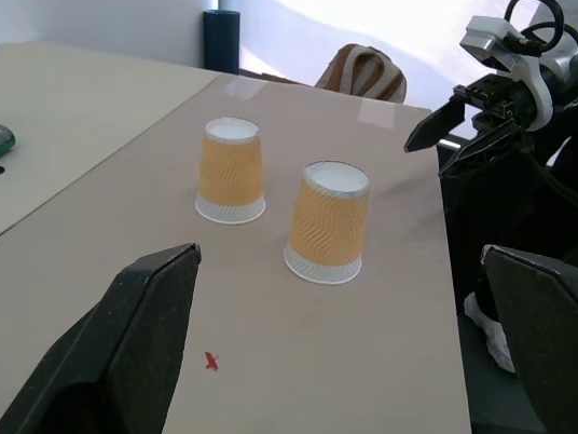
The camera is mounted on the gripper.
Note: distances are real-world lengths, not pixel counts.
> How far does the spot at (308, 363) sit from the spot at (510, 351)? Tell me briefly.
approx 20.7 centimetres
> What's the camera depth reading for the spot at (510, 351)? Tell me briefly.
Depth: 9.0 centimetres.
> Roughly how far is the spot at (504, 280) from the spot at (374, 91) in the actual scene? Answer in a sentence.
They're about 134.0 centimetres apart.
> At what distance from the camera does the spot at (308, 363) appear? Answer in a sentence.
The camera is 28.2 centimetres from the spot at (308, 363).
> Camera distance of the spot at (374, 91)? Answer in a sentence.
It's 134.4 centimetres away.
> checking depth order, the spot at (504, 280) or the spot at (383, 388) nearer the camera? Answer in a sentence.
That would be the spot at (504, 280).
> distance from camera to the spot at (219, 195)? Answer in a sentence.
I'd estimate 40.0 centimetres.
